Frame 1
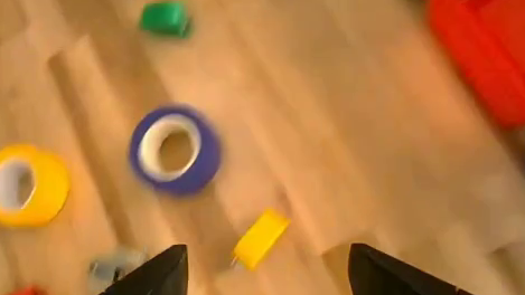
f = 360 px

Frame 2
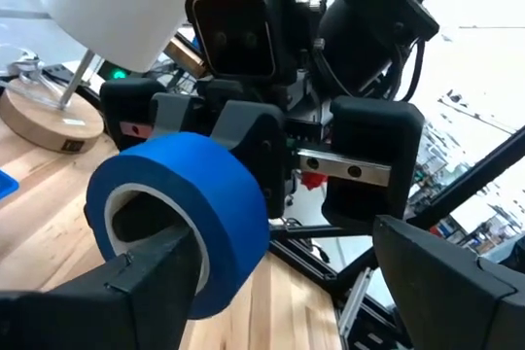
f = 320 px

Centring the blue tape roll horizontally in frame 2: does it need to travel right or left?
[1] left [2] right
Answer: 2
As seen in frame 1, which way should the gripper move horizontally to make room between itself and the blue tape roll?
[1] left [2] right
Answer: 2
